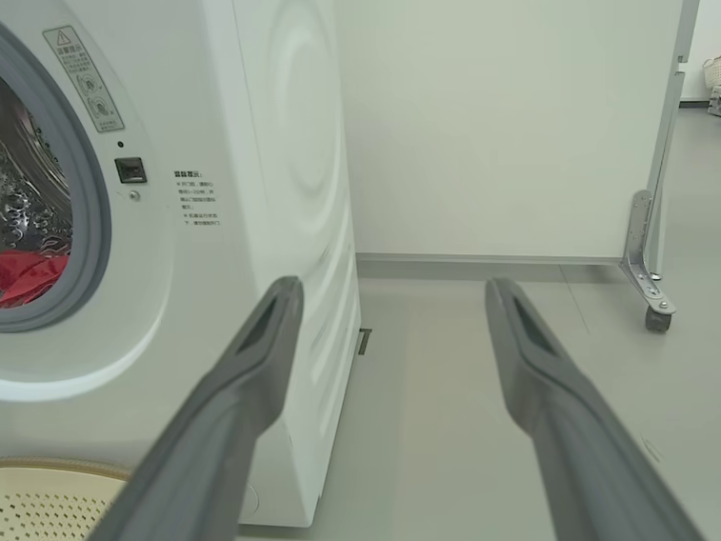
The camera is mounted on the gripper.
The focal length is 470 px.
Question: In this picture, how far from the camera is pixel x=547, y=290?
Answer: About 103.6 cm.

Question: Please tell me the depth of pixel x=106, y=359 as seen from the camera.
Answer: About 47.1 cm.

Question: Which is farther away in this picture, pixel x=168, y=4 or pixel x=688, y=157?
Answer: Pixel x=688, y=157.

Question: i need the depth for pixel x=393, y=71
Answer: About 88.7 cm.

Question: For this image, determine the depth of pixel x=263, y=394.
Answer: About 8.6 cm.

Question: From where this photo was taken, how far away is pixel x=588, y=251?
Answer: About 99.3 cm.

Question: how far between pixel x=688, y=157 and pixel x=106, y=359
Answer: About 227.9 cm.

